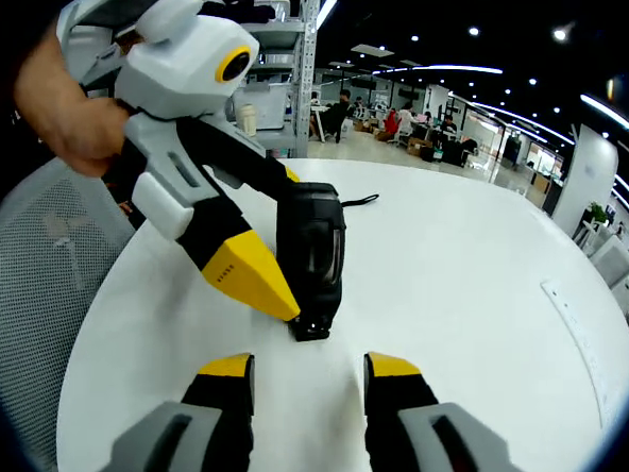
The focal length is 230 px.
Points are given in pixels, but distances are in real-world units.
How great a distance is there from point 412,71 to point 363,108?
6.380 feet

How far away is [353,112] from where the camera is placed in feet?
15.729

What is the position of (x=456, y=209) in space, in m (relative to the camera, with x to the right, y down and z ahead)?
(0.263, -0.052, 0.357)

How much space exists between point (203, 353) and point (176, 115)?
0.510 feet

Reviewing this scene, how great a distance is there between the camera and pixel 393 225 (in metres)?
0.286

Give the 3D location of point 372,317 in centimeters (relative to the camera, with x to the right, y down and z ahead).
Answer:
(4.7, 6.5, 16.9)

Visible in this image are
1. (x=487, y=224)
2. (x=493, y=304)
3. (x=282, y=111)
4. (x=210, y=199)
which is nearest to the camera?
(x=210, y=199)

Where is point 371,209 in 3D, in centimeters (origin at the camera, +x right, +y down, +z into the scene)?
(8.2, -3.8, 31.6)

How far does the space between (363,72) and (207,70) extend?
253.48 inches

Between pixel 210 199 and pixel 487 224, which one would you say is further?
pixel 487 224

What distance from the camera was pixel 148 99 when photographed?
0.072m

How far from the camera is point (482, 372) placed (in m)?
0.119

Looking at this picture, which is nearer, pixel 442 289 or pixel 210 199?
pixel 210 199

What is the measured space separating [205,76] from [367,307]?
198 mm

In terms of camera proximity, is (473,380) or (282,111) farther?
(282,111)

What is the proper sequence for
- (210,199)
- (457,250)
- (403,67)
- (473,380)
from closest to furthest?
(210,199)
(473,380)
(457,250)
(403,67)

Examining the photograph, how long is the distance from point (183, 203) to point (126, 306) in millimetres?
158

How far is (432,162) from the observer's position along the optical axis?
3.761 meters

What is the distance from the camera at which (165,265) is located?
0.196 metres

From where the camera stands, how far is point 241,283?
9.3 centimetres

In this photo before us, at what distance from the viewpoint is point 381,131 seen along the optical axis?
4.382 metres

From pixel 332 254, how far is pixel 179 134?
12.2 cm

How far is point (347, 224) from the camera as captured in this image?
27.7cm
